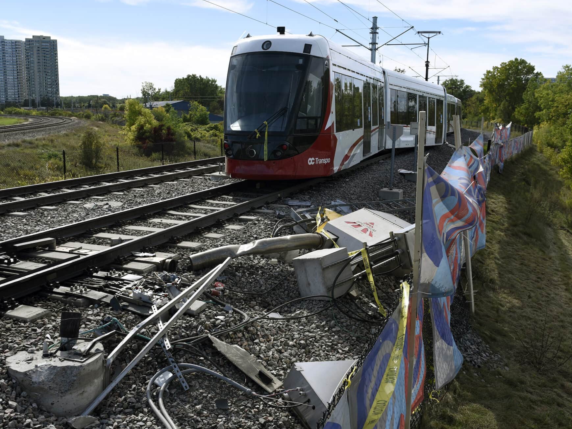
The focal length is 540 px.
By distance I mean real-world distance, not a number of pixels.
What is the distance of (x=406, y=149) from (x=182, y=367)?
26.0 metres

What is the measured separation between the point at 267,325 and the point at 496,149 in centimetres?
2522

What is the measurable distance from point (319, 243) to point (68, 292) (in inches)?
137

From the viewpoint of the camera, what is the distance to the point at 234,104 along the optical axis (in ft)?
42.1

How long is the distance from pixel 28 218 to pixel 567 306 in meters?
11.3

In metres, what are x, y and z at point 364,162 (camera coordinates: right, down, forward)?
(3.00, -1.98, 20.60)

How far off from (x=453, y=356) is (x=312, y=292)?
5.83ft

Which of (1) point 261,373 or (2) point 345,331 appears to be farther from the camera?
(2) point 345,331

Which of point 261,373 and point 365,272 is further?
point 365,272

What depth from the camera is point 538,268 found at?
46.5 feet

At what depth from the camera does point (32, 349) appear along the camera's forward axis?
4.54 metres

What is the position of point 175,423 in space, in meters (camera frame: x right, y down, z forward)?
(-0.81, 1.53, 3.94)

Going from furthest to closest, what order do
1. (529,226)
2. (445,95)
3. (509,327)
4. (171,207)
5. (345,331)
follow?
1. (445,95)
2. (529,226)
3. (171,207)
4. (509,327)
5. (345,331)

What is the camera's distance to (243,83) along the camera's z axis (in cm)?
1271

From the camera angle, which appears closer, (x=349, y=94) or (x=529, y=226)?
(x=349, y=94)

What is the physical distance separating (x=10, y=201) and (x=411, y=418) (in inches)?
398

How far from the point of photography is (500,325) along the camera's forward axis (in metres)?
9.30

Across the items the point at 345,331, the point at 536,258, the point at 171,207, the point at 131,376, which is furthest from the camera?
the point at 536,258

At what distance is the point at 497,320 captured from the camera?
31.3 ft

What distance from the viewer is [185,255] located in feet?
25.3

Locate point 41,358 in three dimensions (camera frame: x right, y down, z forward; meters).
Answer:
(-1.93, 1.13, 4.27)

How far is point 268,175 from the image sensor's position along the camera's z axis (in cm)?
1256

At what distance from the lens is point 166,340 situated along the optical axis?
15.9 feet
